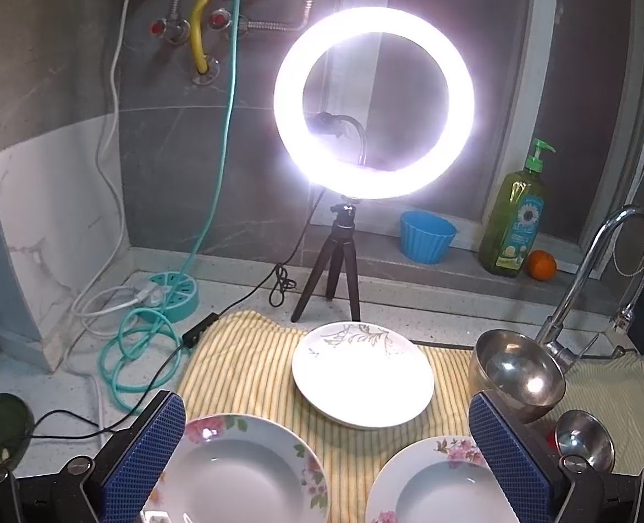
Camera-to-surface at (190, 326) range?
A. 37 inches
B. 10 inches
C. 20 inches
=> C
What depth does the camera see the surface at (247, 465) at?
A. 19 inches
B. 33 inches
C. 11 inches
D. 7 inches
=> C
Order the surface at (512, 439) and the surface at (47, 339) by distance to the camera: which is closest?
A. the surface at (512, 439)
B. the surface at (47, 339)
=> A
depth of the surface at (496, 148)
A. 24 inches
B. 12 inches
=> A
